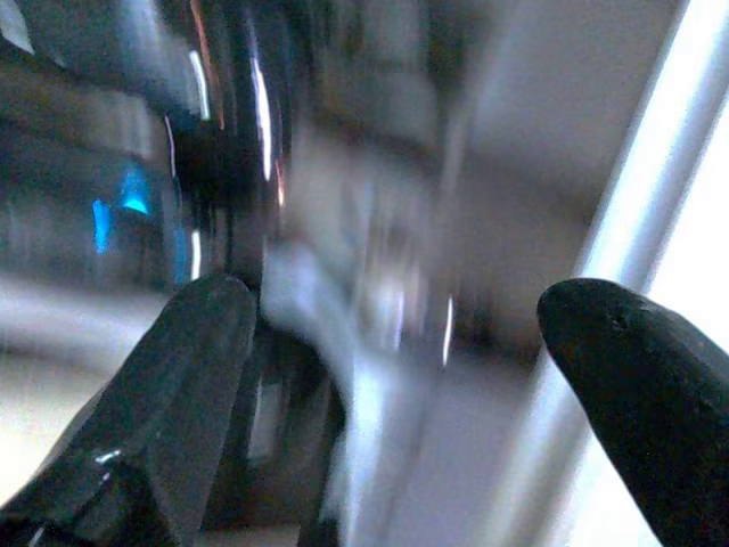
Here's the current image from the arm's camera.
depth reading for the spot at x=575, y=331	0.088 meters
the spot at x=578, y=292 distance to camera	0.091 meters
the spot at x=594, y=388 distance from lens	0.082 meters
the spot at x=653, y=521 to the spot at x=712, y=468 dist	0.016 meters
measured depth of the spot at x=712, y=468	0.062 meters
camera range to the spot at x=653, y=521	0.071 meters
camera-to-spot at x=206, y=441 distance	0.070 meters
